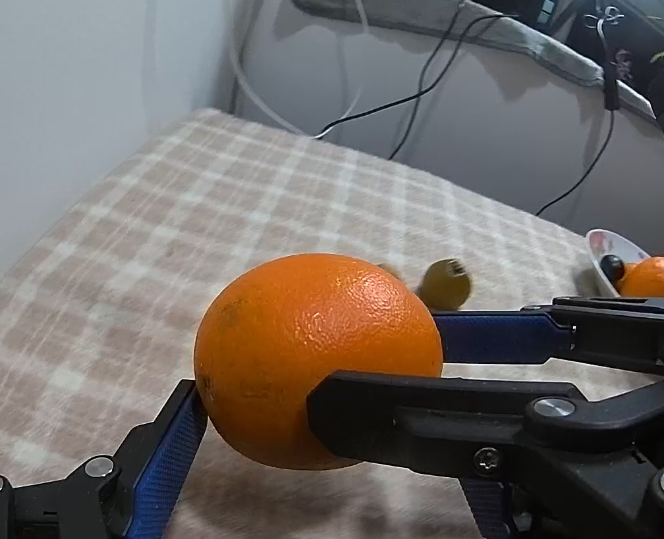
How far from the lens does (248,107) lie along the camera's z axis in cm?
53.8

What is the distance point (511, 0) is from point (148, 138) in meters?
1.252

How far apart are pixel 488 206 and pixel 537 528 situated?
0.373 metres

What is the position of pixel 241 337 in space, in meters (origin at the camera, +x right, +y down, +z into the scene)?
(-0.021, 0.016, 0.091)

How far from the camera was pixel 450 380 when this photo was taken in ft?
0.234

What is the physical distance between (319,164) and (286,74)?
23.4 centimetres

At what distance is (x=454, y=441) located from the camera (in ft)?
0.197

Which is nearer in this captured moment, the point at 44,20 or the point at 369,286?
the point at 369,286

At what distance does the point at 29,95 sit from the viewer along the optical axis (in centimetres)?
15.3

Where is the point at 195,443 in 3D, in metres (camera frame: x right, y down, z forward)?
(-0.038, 0.048, 0.101)

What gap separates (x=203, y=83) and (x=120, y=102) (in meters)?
0.174

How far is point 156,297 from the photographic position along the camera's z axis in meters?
0.192

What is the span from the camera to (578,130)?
0.489 m

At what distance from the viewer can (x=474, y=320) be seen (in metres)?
0.135

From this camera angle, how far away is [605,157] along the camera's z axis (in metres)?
0.504

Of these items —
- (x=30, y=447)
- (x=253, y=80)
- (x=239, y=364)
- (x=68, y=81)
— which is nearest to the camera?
(x=239, y=364)

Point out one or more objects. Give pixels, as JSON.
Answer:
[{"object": "white dish", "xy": [608, 255]}]

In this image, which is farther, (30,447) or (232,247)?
(232,247)
